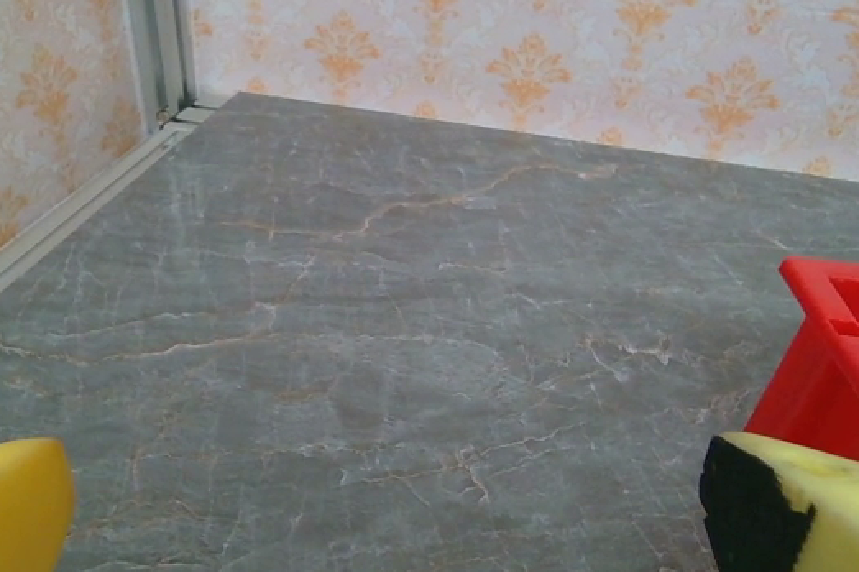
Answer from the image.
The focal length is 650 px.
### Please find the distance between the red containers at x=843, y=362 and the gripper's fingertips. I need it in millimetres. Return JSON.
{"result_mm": 151}

